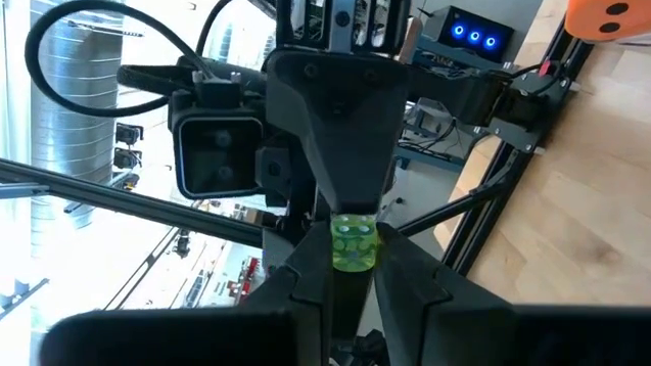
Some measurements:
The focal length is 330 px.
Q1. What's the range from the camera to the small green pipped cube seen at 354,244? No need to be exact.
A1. 102 millimeters

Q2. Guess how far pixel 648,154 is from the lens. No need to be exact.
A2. 380 millimeters

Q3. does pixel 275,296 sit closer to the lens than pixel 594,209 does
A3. yes

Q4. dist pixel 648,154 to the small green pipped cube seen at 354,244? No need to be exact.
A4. 459 millimeters

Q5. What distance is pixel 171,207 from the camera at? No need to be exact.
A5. 609 millimeters

